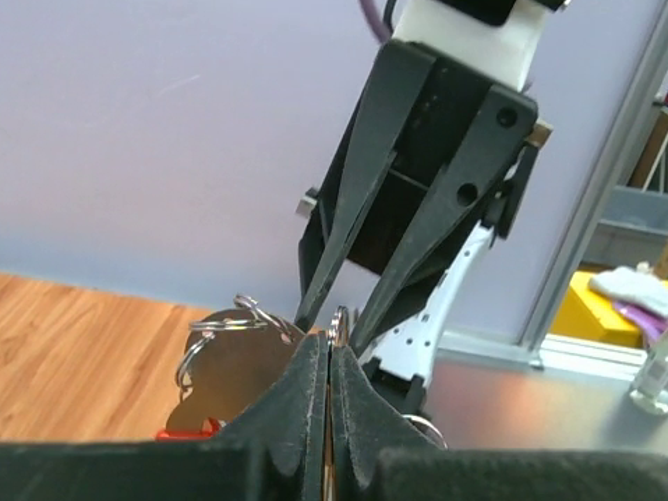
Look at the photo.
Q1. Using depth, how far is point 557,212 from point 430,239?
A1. Around 642 mm, point to point.

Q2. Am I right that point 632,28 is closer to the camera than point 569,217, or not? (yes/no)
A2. yes

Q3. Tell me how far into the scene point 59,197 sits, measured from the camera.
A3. Approximately 828 mm.

